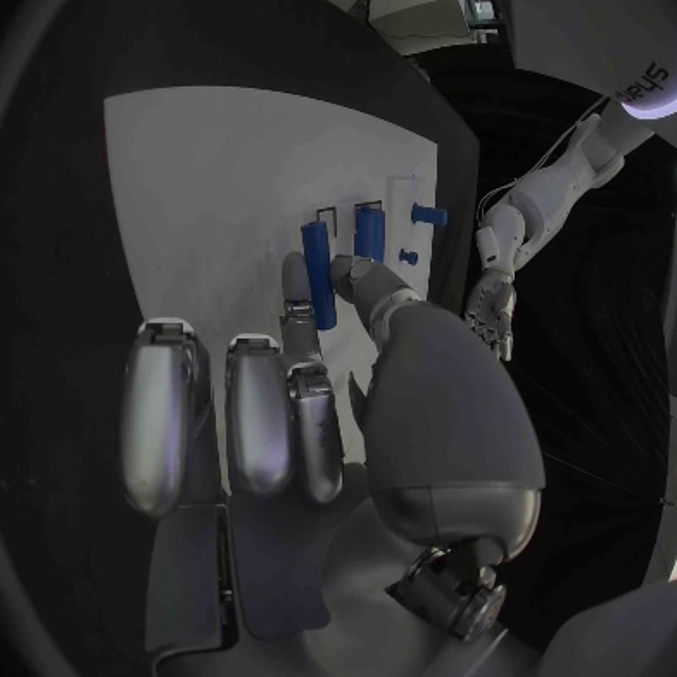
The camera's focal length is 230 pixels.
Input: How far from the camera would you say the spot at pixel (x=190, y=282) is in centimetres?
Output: roughly 10.9 cm
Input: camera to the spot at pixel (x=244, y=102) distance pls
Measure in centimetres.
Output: roughly 9.9 cm
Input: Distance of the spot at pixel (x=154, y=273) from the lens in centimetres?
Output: roughly 9.2 cm
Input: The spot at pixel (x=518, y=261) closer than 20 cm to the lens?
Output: no
